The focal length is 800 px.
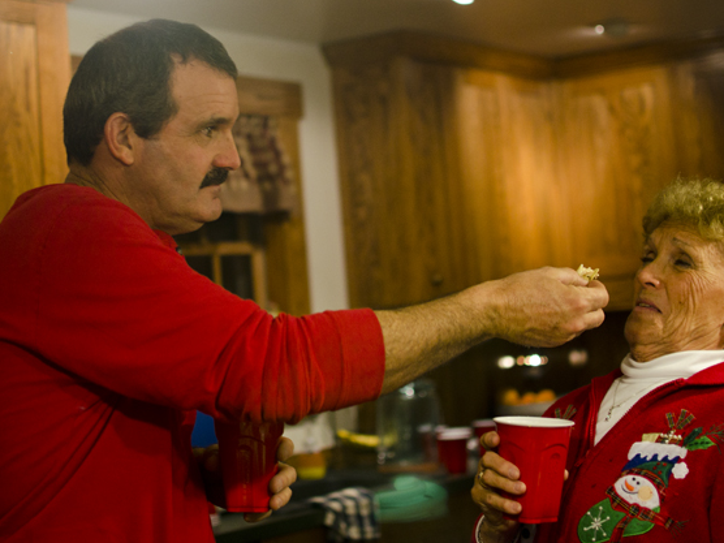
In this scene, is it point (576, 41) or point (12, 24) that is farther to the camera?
point (576, 41)

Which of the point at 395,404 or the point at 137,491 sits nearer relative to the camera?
the point at 137,491

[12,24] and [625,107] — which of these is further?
[625,107]

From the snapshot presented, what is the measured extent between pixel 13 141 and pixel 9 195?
0.51ft

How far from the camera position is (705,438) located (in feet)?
4.19

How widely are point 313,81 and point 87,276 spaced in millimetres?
3036

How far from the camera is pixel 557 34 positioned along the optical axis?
156 inches

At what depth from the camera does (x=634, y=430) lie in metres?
1.37

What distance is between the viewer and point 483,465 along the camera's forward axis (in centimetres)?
121

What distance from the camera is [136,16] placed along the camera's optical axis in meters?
3.20

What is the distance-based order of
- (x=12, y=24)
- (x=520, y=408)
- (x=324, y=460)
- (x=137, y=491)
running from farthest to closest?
(x=520, y=408)
(x=324, y=460)
(x=12, y=24)
(x=137, y=491)

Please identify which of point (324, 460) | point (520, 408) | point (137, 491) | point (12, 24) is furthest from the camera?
point (520, 408)

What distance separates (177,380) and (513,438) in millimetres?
496

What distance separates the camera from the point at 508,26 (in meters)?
3.77

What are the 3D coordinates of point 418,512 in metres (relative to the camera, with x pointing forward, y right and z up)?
(2.85, 0.20, -0.85)

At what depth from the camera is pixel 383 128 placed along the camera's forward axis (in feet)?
12.3

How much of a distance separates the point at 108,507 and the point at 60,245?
1.06 feet

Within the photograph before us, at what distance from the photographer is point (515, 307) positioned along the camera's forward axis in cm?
102

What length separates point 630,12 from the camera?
12.1 feet

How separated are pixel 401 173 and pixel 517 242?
841 mm

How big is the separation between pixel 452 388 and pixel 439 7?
1.84 meters

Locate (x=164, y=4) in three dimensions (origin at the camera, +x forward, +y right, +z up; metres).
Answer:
(3.09, -0.76, 1.03)

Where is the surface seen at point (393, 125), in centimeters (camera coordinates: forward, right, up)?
(373, 15, 68)
